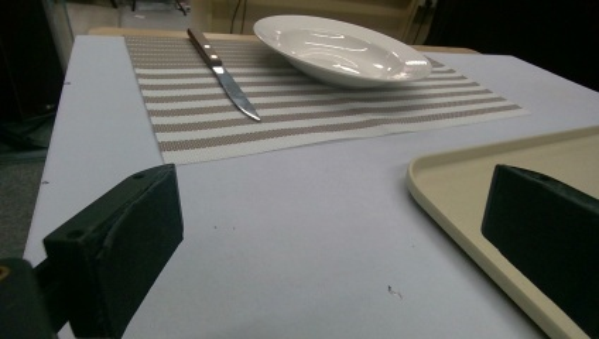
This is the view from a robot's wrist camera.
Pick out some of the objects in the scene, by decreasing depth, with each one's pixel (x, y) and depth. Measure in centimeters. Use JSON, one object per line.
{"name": "white plate", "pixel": [336, 52], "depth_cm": 40.7}
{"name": "knife with wooden handle", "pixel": [198, 40], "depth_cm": 35.3}
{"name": "striped placemat", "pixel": [194, 119], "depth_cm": 23.9}
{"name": "beige tray", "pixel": [452, 187], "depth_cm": 22.7}

